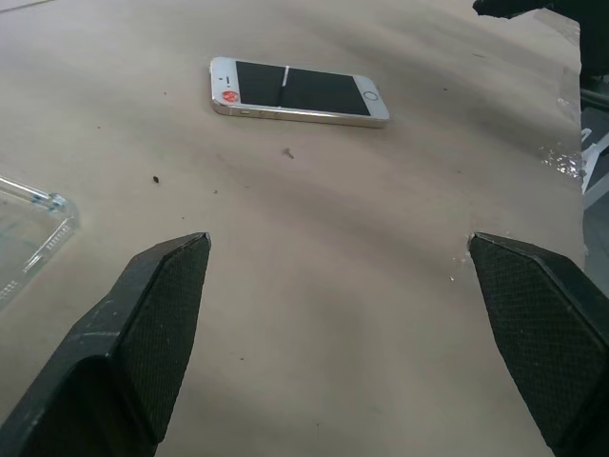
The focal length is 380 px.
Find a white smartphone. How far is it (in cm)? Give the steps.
Location: (250, 89)
Endpoints: (211, 84), (382, 101)
Apparent span = √((382 − 211)² + (101 − 84)²) = 172 px
Actual span ≈ 11.5 cm
Depth = focal length × actual span ÷ apparent span = 380 × 11.5 ÷ 172 = 25.4 cm
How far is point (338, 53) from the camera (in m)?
0.300
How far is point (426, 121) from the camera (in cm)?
27.1
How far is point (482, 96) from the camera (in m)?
0.322
